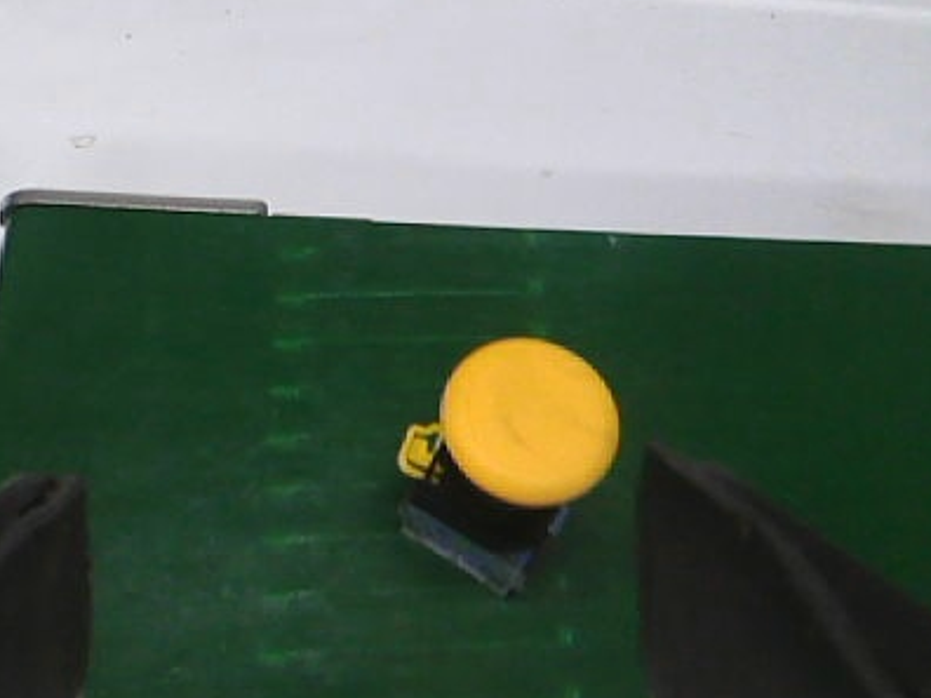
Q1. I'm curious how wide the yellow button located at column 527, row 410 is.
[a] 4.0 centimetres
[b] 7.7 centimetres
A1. a

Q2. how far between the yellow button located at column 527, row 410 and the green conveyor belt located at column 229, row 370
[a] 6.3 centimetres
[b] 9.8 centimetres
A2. b

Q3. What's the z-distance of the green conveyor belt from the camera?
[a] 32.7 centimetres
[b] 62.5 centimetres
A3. a

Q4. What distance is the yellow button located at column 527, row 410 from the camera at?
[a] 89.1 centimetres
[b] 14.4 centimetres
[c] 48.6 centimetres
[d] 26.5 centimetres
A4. d

